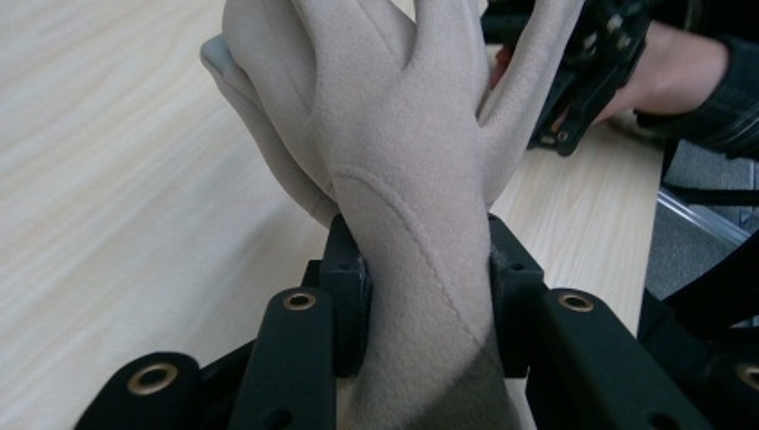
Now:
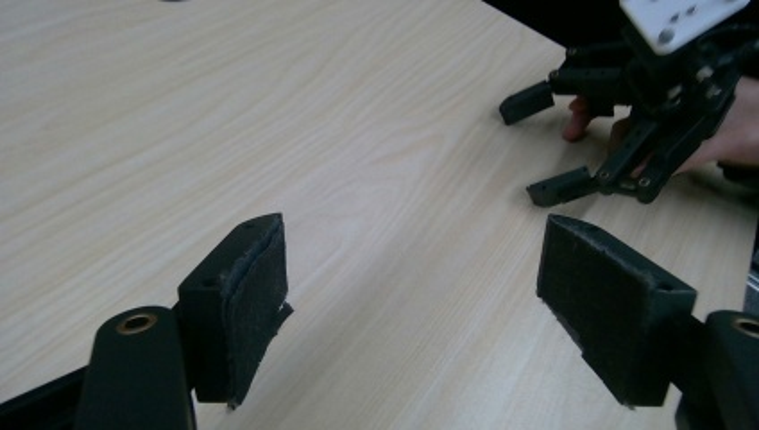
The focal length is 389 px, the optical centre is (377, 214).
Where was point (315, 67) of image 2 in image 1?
[220, 27]
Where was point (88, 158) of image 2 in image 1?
out of view
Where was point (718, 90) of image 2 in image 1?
[628, 40]
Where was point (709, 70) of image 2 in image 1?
[619, 20]
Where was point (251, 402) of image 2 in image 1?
hidden
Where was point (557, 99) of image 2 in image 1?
[487, 48]
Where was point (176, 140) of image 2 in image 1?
[58, 128]
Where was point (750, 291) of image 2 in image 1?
[655, 227]
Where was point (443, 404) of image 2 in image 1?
hidden
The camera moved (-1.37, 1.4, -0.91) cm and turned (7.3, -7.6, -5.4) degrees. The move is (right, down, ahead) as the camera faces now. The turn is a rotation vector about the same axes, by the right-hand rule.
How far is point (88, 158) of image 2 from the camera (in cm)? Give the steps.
In image 1: out of view, so can't triangulate
Depth by eye ≈ 23.5 cm
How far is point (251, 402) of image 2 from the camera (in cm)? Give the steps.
In image 1: hidden, so can't triangulate
Depth by eye ≈ 18.1 cm
